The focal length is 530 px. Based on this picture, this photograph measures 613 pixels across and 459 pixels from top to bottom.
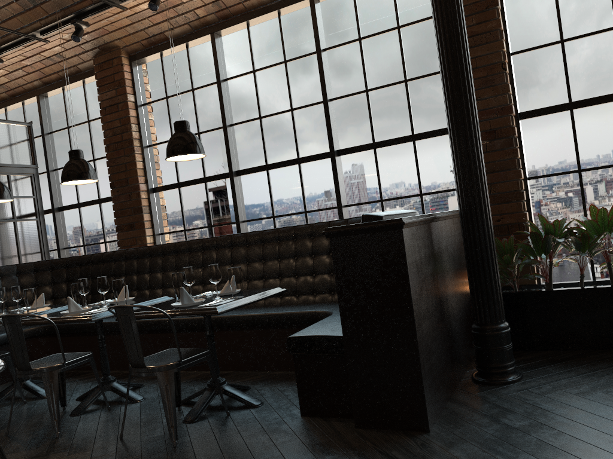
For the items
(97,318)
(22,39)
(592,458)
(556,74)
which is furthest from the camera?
(22,39)

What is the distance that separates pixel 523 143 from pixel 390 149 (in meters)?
1.18

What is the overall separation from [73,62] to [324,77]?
341 centimetres

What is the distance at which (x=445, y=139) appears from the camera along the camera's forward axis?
4.83 meters

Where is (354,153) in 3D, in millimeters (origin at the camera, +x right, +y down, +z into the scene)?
(469, -753, 5234)

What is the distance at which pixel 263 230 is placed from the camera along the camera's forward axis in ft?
16.9

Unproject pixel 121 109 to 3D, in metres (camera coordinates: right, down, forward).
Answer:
(-2.20, -1.43, 6.32)

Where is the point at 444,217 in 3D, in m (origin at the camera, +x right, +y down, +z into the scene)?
(0.95, -0.08, 3.64)

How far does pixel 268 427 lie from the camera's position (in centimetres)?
322

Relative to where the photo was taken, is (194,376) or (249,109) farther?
(249,109)

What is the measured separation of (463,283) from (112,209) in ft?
15.2

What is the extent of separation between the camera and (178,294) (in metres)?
3.96

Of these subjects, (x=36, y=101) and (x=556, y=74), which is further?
(x=36, y=101)

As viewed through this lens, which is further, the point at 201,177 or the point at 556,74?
the point at 201,177

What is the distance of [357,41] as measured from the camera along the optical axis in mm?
5152

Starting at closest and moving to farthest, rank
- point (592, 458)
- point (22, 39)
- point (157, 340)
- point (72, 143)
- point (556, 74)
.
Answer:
point (592, 458) → point (556, 74) → point (157, 340) → point (22, 39) → point (72, 143)

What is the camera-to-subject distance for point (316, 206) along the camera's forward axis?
546cm

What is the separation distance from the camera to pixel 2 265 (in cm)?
657

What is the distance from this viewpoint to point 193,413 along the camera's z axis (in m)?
3.54

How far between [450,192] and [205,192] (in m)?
2.77

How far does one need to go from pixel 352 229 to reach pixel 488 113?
2220 mm

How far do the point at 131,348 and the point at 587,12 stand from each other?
4.27 metres

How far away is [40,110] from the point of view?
23.4 ft
